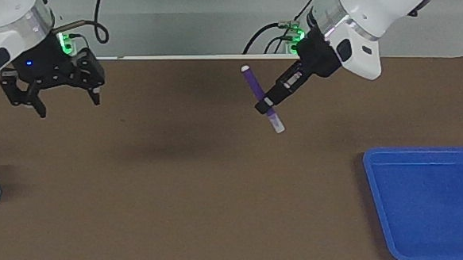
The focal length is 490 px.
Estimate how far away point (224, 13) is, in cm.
192.0
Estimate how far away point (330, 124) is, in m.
1.13
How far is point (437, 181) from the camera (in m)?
1.04
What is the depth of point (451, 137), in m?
1.11
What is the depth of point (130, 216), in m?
0.98
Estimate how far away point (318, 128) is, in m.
1.12
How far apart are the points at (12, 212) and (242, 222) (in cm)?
46.5
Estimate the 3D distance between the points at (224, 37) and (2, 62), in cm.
149.3
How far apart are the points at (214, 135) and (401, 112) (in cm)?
44.9
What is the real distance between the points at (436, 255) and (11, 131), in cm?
92.3
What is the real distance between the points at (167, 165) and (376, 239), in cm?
44.9
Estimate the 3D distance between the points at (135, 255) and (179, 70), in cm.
50.4
